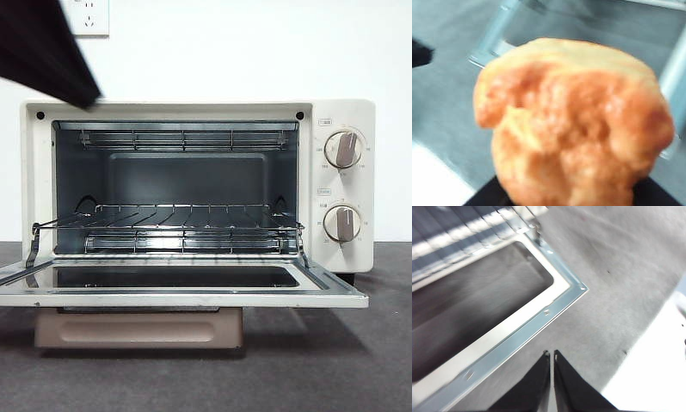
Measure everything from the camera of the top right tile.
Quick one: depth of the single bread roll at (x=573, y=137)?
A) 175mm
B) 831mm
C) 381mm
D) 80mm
D) 80mm
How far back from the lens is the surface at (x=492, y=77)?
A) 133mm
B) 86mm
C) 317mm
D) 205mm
B) 86mm
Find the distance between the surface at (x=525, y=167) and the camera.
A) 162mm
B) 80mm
B) 80mm
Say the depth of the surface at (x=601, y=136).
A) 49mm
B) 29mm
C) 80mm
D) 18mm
C) 80mm
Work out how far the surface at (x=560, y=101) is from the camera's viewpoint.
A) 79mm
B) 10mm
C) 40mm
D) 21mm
A) 79mm
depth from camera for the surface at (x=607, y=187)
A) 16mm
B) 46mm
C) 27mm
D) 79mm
D) 79mm
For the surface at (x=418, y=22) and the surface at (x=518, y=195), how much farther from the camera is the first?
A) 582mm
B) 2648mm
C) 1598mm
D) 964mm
A) 582mm
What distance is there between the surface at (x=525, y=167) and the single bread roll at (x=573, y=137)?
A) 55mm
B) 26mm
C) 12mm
C) 12mm
